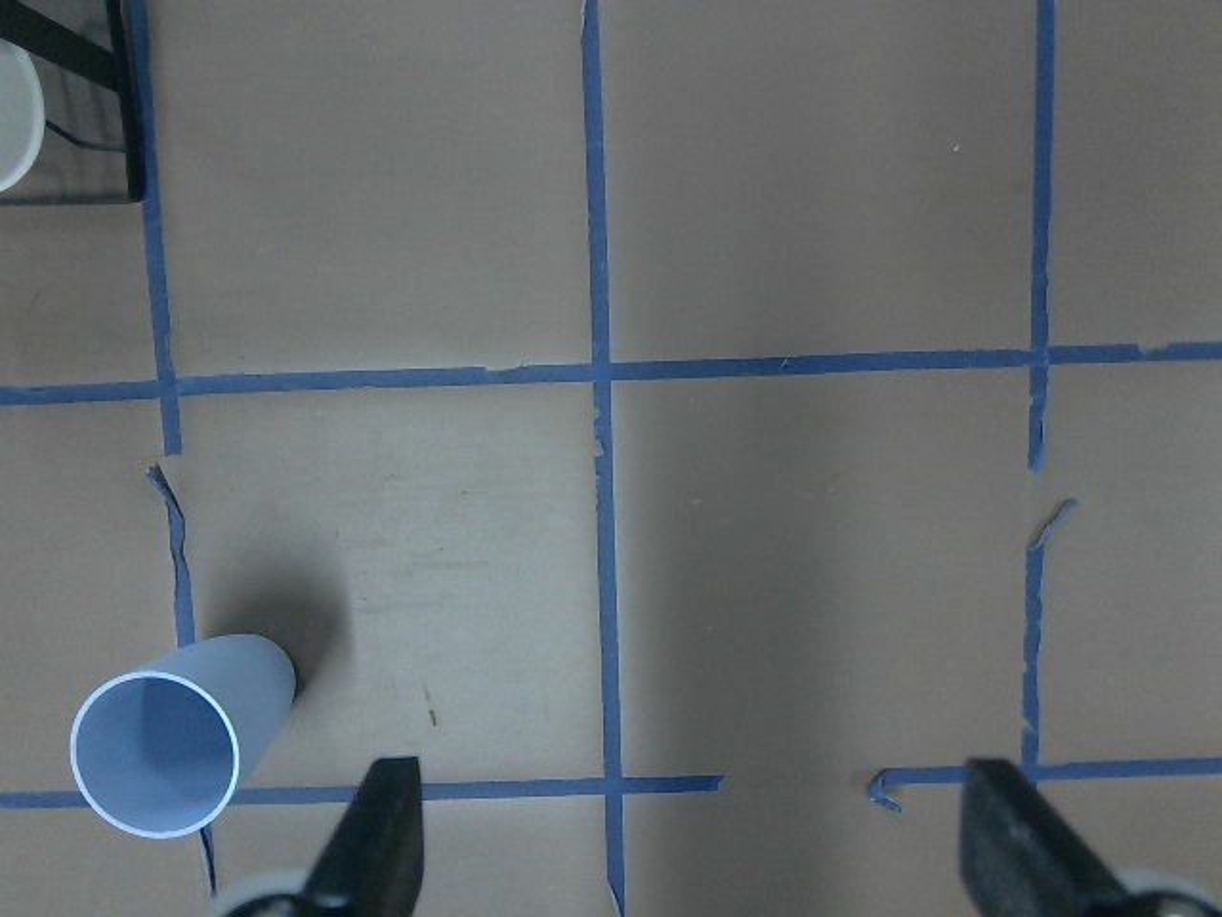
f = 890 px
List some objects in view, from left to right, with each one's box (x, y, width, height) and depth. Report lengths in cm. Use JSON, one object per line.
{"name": "blue tape", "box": [0, 380, 160, 27], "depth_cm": 49.2}
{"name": "blue tape", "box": [0, 791, 88, 19], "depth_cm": 52.3}
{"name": "light blue cup", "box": [69, 634, 227, 205], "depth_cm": 45.9}
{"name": "blue tape", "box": [147, 466, 50, 182], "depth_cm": 50.1}
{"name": "blue tape", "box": [867, 766, 97, 48], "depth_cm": 51.4}
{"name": "blue tape", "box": [1022, 499, 57, 275], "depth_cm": 49.9}
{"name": "blue tape", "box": [1037, 757, 185, 24], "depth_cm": 51.3}
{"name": "blue tape", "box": [1050, 344, 96, 21], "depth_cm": 48.6}

